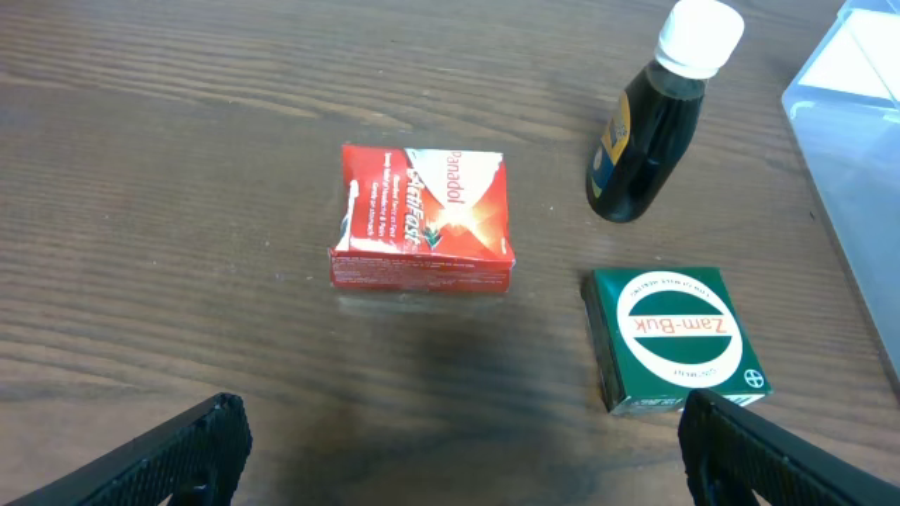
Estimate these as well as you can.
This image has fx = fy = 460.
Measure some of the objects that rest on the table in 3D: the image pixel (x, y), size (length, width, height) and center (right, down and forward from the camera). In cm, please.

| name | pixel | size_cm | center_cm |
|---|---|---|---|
| red Panadol box | [435, 219] | [8.2, 6.5, 3.6] | [-1.4, -1.5, 23.2] |

